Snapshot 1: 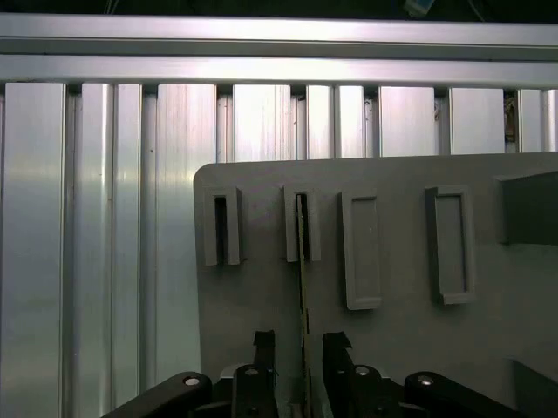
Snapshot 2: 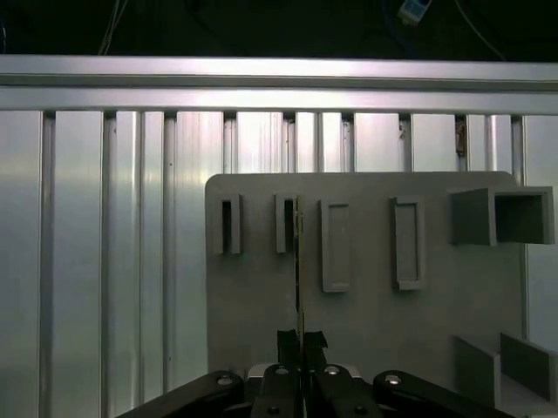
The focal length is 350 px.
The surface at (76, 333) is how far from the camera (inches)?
8.8
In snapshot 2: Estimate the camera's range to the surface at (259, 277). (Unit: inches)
8.7
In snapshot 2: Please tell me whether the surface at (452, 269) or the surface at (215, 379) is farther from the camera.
surface at (452, 269)
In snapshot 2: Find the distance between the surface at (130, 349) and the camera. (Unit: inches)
8.9
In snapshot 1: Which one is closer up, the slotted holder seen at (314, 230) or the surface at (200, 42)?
slotted holder seen at (314, 230)
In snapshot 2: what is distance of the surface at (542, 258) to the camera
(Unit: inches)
9.3
